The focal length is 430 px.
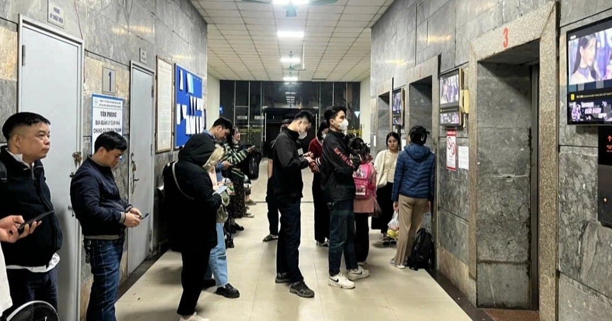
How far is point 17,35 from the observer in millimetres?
2359

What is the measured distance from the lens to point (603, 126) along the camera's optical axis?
2.05 meters

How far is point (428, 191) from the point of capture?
169 inches

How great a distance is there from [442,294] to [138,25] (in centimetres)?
378

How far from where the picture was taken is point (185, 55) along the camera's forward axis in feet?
20.1

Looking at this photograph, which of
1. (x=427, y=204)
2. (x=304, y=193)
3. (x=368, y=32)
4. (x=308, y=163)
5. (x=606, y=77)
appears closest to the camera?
(x=606, y=77)

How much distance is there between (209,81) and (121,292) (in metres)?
12.7

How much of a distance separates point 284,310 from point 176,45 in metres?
3.82

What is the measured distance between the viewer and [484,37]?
3.26 metres

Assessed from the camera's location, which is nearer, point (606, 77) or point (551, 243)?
point (606, 77)

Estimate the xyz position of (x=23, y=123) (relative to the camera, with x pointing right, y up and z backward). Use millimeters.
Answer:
(-1332, 175, -2073)

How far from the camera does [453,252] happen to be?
3.97 metres

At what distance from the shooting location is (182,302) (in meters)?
2.97

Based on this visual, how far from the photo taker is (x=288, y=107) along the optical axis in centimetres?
1736

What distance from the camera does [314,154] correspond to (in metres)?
4.92

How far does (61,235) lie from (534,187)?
10.7 feet

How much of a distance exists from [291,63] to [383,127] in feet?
19.6

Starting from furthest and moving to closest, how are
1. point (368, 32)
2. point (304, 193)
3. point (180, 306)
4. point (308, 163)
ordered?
point (304, 193), point (368, 32), point (308, 163), point (180, 306)

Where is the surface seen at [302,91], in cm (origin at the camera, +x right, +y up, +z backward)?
(-15, 279, -1740)

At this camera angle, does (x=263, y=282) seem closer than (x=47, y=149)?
No

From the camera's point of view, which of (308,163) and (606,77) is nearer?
(606,77)

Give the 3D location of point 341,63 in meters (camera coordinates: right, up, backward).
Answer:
(1.01, 2.74, -12.12)

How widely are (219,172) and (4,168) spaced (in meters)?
2.66
